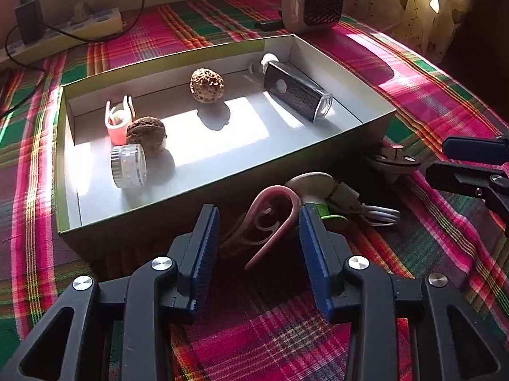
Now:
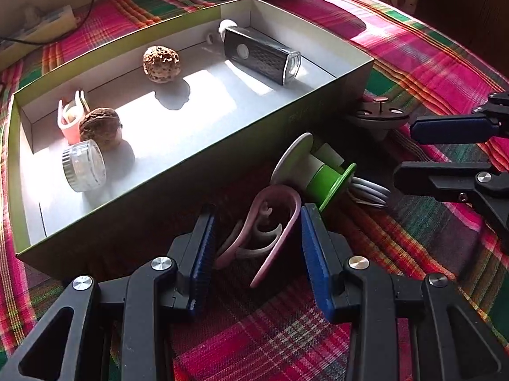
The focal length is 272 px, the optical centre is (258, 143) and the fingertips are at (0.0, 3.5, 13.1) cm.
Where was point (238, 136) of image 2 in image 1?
[272, 165]
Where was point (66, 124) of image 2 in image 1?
[112, 125]
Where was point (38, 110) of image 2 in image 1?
[83, 106]
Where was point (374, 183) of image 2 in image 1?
[386, 208]
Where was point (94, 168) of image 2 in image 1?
[139, 169]
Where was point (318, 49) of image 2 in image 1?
[348, 94]
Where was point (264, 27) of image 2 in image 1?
[302, 65]
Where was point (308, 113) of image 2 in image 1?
[333, 151]
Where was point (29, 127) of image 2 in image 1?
[72, 120]
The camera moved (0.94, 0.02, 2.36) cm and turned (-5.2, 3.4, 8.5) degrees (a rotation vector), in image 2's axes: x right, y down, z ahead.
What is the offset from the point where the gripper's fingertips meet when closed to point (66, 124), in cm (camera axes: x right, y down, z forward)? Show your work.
Same point in image 1: (112, 125)
Lens distortion: too large to triangulate
Depth by eye ≈ 15.2 cm
Right of the camera ≈ -13.2 cm
Down from the camera ≈ -1.3 cm
From the fingertips = (right, down, depth) - fingertips = (-13.2, -1.3, 15.2) - (0.0, 3.5, 13.1) = (-13.2, -4.8, 2.1) cm
Between the fingers? no
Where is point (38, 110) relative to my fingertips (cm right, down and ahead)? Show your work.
Same point in image 1: (83, 106)
Lens distortion: too large to triangulate
Depth by eye ≈ 17.0 cm
Right of the camera ≈ -18.4 cm
Down from the camera ≈ -2.7 cm
From the fingertips = (right, down, depth) - fingertips = (-18.4, -2.7, 17.0) - (0.0, 3.5, 13.1) = (-18.4, -6.2, 3.9) cm
Between the fingers? no
